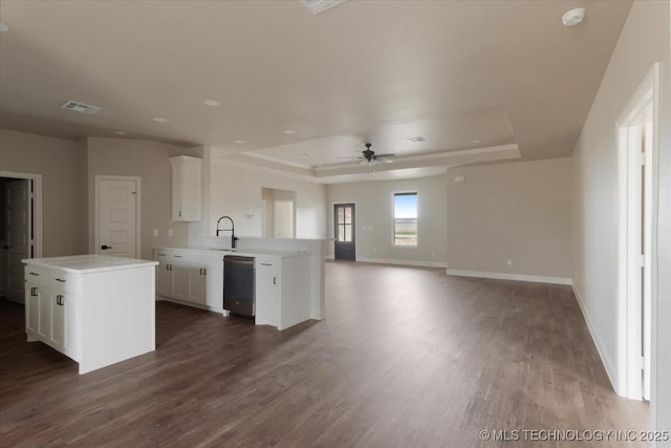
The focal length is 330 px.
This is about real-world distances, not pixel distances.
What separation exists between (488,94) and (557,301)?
3822 millimetres

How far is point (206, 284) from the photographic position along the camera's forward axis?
4961 millimetres

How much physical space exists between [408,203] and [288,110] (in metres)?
6.90

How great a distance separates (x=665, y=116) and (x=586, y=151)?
3255mm

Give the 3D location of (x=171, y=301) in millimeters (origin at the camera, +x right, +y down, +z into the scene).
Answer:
(-2755, 1303, 5602)

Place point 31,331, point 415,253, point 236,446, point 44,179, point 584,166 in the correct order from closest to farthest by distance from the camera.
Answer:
1. point 236,446
2. point 31,331
3. point 584,166
4. point 44,179
5. point 415,253

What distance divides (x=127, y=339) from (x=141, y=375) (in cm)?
50

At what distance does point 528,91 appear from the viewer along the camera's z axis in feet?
11.3

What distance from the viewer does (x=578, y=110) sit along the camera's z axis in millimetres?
3930

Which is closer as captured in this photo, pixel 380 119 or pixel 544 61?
pixel 544 61

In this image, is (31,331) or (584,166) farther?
(584,166)

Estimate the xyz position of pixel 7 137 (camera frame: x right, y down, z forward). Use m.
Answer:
(-4.96, -1.30, 5.05)

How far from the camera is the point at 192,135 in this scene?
544 centimetres

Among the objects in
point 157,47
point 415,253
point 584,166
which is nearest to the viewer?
point 157,47

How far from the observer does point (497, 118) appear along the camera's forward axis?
500 centimetres

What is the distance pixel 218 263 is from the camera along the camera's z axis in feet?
15.8

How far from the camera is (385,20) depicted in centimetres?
229

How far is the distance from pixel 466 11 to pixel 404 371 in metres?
2.84

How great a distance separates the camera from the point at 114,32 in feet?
8.08

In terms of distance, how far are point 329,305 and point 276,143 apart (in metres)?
2.97

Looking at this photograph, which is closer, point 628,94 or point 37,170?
point 628,94

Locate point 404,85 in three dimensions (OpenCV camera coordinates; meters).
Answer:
(0.70, -1.42, 3.42)

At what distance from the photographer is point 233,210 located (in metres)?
8.34
